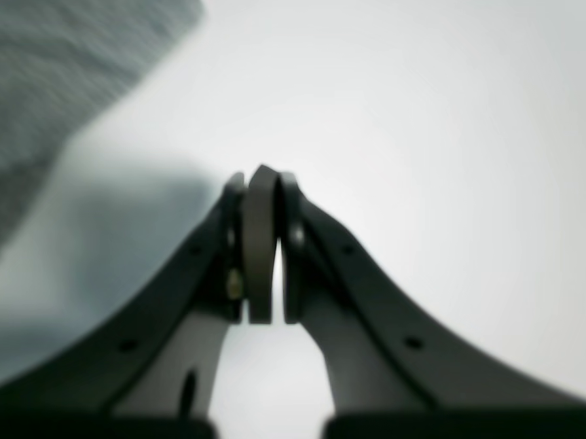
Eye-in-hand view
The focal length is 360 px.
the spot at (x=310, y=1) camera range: 20.5 centimetres.
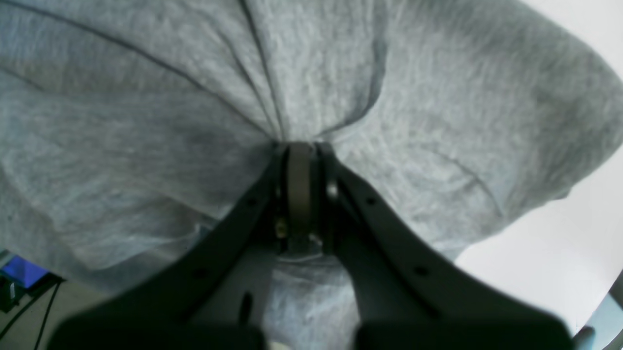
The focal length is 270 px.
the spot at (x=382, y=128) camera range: 13.6 centimetres.
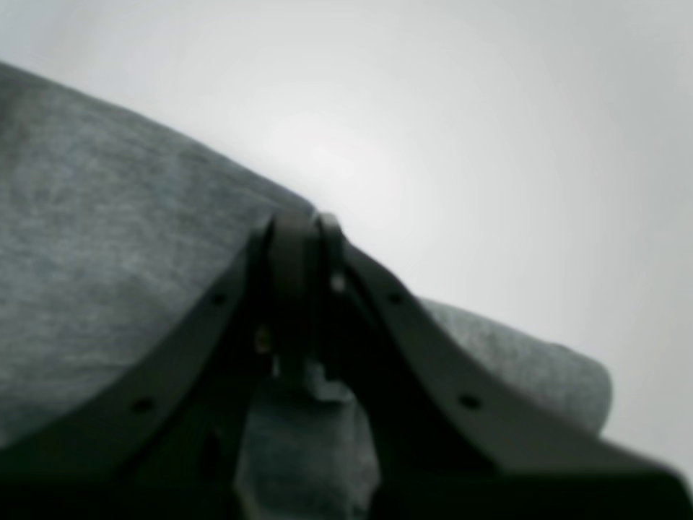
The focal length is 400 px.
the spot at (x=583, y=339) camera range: 17.9 centimetres.
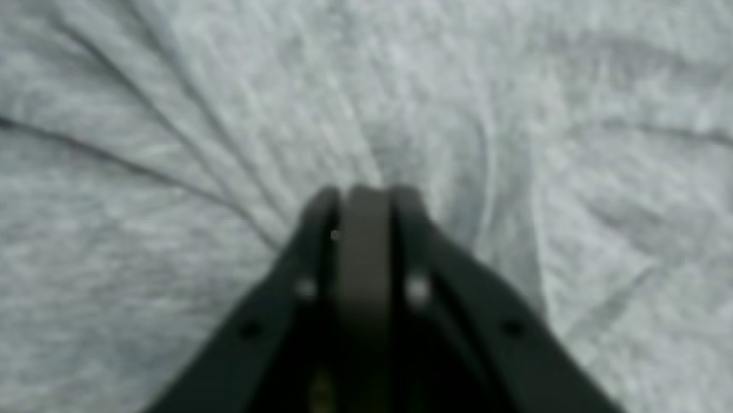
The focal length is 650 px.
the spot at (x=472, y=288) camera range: 9.2 centimetres.
